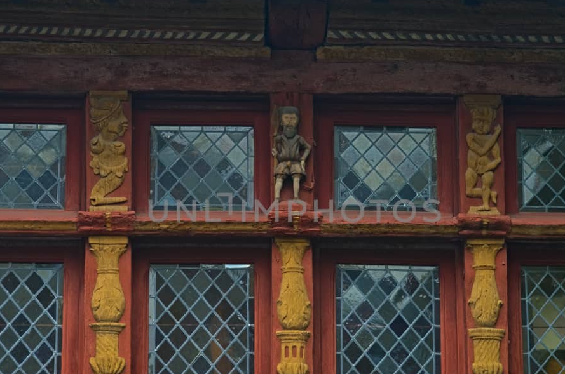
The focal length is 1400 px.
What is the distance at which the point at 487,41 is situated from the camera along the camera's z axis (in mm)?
7059

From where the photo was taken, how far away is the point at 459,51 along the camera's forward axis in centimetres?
708

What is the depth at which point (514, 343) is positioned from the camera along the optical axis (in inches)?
270

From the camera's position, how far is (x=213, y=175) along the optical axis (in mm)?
7047

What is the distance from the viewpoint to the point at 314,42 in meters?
7.05

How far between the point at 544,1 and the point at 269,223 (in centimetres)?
174

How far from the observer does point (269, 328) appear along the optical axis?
6.84 meters

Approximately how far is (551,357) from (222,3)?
7.84 feet

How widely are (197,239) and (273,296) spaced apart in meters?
0.48

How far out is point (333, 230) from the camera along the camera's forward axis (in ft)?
22.6

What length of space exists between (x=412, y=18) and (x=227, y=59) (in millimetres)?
948

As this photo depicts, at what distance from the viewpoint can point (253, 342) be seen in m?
6.86

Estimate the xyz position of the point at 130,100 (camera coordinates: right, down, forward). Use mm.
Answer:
(-758, -431, 7017)

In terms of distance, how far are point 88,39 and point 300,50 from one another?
3.49 feet

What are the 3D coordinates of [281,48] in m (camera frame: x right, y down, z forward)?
(0.00, -0.70, 7.07)

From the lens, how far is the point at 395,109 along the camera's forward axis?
7.16m

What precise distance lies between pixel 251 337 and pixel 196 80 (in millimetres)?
1309

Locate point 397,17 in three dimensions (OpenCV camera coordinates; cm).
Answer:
(57, -85, 702)
